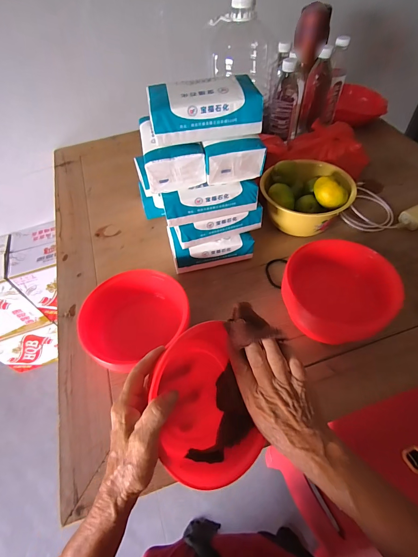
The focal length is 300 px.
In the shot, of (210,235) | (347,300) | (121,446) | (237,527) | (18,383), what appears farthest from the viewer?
(18,383)

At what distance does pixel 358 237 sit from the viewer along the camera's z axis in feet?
2.100

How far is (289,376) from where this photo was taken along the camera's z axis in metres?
0.332

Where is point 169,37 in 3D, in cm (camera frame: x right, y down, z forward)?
(-13.8, -83.6, 103.9)

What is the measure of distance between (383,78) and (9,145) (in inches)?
54.58

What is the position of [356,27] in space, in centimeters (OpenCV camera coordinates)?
(49.7, -84.8, 102.5)

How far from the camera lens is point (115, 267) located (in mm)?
625

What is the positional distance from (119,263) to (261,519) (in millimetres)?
1055

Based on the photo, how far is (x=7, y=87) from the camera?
97.1cm

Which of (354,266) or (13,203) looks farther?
(13,203)

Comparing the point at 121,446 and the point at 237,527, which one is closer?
the point at 121,446

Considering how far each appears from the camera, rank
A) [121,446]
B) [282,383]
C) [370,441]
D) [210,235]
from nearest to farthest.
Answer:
[121,446] < [282,383] < [210,235] < [370,441]

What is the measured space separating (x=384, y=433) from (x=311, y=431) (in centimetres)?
43.2

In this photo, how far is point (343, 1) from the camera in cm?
96.5

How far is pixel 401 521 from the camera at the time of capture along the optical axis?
25.6 centimetres

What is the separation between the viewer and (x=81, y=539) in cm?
25.4

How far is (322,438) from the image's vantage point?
305 millimetres

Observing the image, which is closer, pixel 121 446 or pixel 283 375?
pixel 121 446

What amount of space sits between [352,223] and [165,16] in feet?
3.147

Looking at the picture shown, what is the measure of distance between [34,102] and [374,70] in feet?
4.043

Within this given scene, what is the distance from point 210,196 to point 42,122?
91.9 cm

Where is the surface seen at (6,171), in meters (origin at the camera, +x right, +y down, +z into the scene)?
(-0.708, -0.374, 1.026)

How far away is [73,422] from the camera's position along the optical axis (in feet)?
1.431
